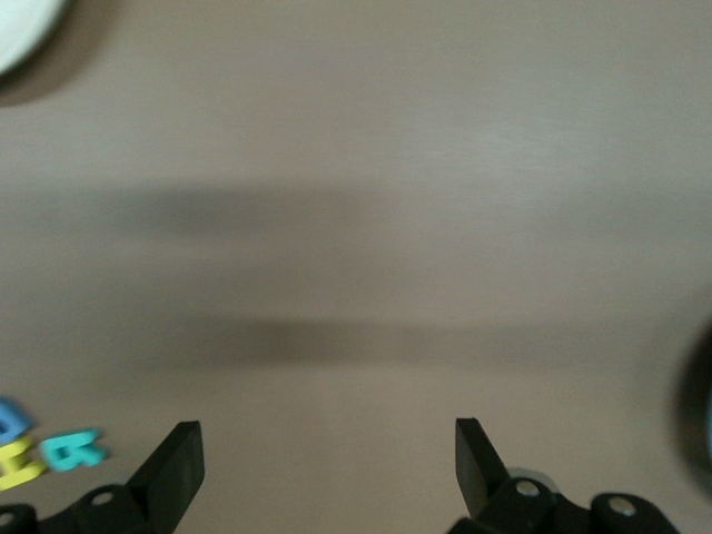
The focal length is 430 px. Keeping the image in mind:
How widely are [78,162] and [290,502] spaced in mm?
269

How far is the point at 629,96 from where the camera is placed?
0.825 feet

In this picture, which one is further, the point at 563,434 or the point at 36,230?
the point at 563,434

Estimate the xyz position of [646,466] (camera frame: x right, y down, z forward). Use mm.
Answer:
(202, 139, 298)

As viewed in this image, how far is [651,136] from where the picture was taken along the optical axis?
0.839 ft

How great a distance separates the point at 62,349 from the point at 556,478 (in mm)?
353

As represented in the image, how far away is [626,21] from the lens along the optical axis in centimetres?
24.3

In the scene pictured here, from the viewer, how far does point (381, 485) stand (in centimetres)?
30.5

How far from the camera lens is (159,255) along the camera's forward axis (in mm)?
274

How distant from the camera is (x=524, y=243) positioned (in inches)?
10.61

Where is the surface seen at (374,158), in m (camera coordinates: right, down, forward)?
(0.010, -0.067, 0.261)

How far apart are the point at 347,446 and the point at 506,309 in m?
0.144

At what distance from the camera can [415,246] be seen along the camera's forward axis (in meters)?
0.271

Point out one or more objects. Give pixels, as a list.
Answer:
- blue letter (11, 421)

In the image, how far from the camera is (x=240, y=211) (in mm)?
268

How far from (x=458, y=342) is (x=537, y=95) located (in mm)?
159

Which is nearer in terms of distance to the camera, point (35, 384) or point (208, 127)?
point (208, 127)

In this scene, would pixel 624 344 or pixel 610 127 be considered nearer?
pixel 610 127
